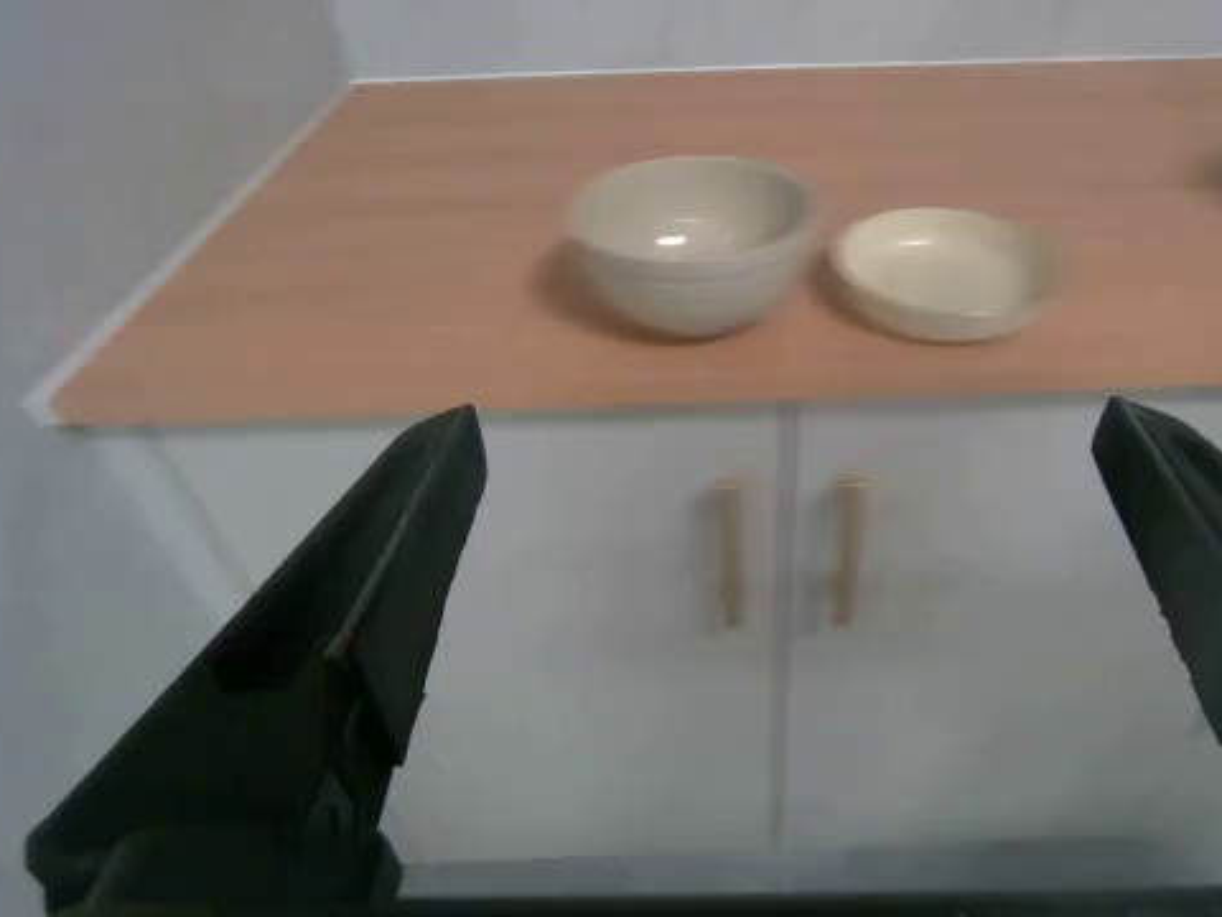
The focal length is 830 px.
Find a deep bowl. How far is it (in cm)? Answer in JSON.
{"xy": [693, 240], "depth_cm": 53.2}
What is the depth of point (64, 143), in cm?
48.3
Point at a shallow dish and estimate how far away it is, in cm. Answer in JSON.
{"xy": [943, 268], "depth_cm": 54.7}
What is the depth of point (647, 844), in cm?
93.5
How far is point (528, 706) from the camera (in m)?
0.71
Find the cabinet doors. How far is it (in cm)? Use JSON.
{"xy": [775, 574], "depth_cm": 59.7}
